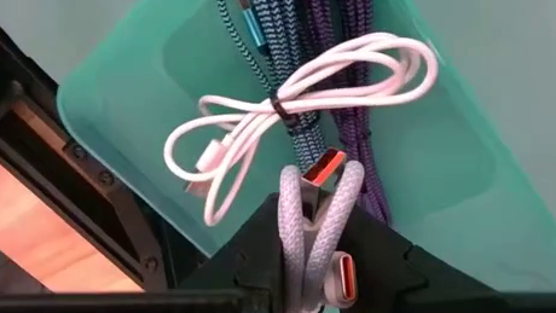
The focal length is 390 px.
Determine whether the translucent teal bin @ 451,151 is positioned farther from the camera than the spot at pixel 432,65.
Yes
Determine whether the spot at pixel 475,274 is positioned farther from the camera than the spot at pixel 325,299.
Yes
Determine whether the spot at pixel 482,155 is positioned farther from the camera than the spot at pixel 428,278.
Yes
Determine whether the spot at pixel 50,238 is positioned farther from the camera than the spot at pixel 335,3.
Yes
